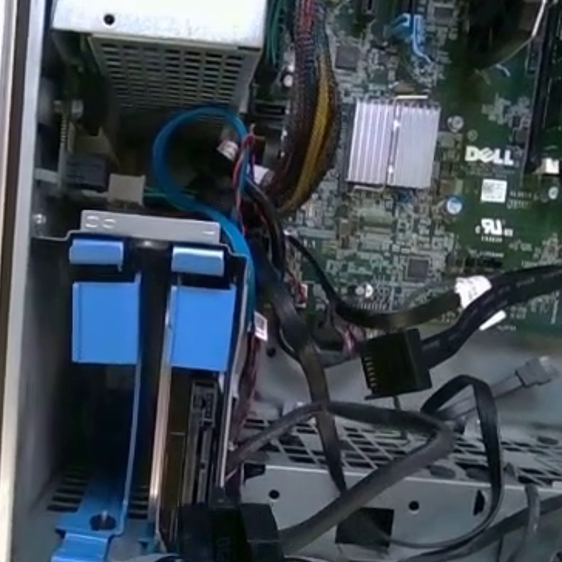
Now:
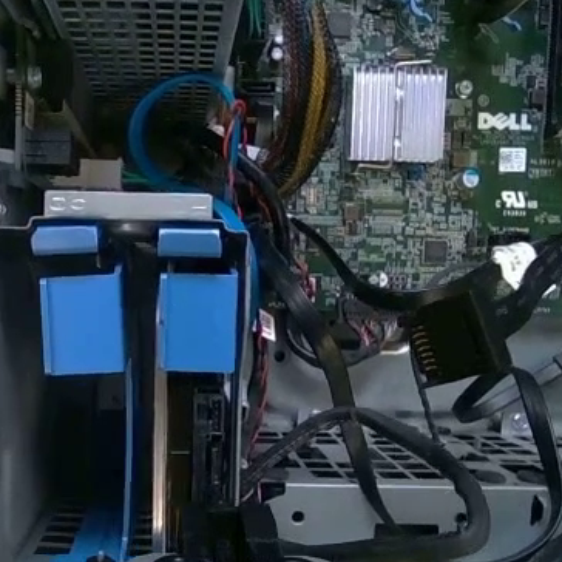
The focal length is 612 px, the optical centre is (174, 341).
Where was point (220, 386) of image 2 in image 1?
[214, 381]
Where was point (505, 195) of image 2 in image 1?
[484, 222]
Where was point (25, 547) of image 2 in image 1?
[38, 503]
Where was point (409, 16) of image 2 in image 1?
[411, 54]
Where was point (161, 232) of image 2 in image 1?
[175, 251]
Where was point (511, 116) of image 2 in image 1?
[496, 151]
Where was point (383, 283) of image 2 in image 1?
[368, 294]
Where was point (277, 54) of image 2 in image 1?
[288, 81]
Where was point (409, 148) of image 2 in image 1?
[401, 175]
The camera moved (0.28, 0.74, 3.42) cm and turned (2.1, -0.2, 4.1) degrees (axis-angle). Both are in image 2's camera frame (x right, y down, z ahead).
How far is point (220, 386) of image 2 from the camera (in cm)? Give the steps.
Same point in image 1: (214, 381)
Lens distortion: small
With the camera's turn undone = (214, 381) rotated by (-2.1, 0.2, -4.1) degrees = (220, 401)
Shift in y = 401 − 386 = 15 px
Pixels from centre = 401 − 341 = 60 px
Depth = (focal length × move down − pixels from centre × move ahead) ÷ shift = (612 × 0.74 − 60 × 3.42) ÷ 15 = (452.88 − 205.2) ÷ 15 = 247.68 ÷ 15 = 16.5 cm
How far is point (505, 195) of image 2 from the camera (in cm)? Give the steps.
Same point in image 1: (484, 222)
Lens distortion: small
With the camera's turn undone = (484, 222) rotated by (-2.1, 0.2, -4.1) degrees = (476, 223)
Shift in x = 476 − 505 = -29 px
Pixels from centre = 476 − 174 = 302 px
Depth = (focal length × move right − pixels from centre × move ahead) ÷ shift = (612 × 0.28 − 302 × 3.42) ÷ (-29) = (171.36 − 1032.84) ÷ (-29) = -861.48 ÷ (-29) = 29.7 cm
